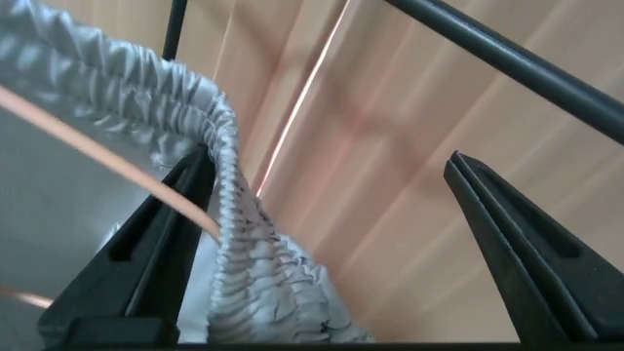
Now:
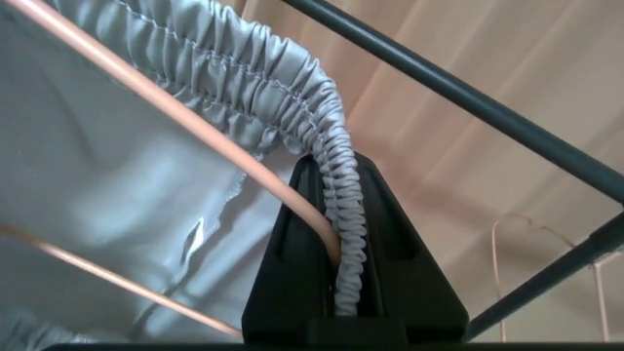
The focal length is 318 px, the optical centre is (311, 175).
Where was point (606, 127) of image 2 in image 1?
out of view
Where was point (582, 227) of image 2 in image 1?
out of view
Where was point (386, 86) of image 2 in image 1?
[491, 122]
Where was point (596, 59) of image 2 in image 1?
out of view
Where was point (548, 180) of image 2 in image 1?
out of view
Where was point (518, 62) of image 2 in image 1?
out of view
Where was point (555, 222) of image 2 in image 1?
out of view
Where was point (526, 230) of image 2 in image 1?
out of view
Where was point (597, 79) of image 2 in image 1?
out of view
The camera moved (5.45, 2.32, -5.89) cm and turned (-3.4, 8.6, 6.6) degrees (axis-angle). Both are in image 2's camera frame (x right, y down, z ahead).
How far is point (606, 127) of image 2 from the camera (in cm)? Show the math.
In image 1: out of view, so can't triangulate
Depth ≈ 53.9 cm
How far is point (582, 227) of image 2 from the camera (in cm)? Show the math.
In image 1: out of view, so can't triangulate
Depth ≈ 65.5 cm
